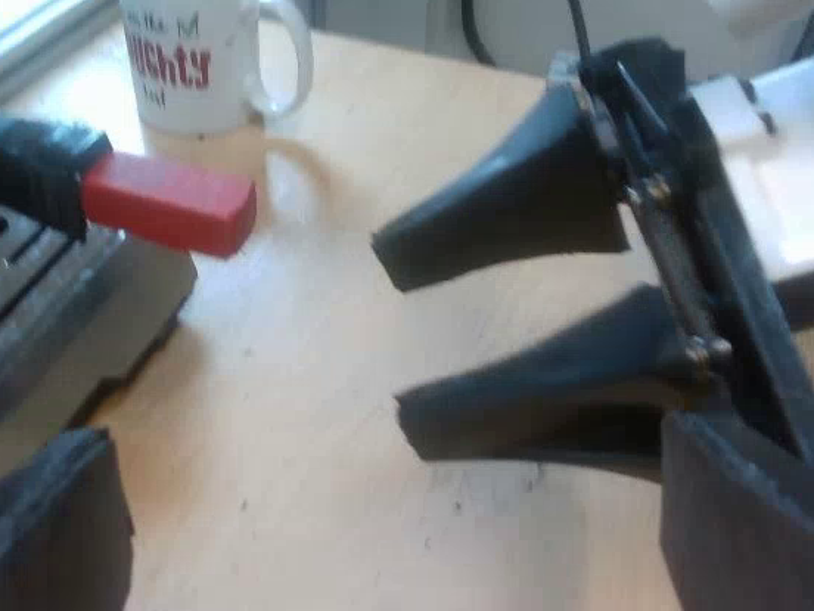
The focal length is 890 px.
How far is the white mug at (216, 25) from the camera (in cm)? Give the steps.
Actual span ≈ 10.3 cm
Edges: (127, 40), (299, 12)
Span in pixels = √((299 − 127)² + (40 − 12)²) = 174 px
Distance = focal length × actual span ÷ span in pixels = 890 × 10.3 ÷ 174 = 52.7 cm
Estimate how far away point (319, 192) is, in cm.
51.8
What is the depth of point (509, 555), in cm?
34.4
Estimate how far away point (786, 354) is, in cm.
18.3
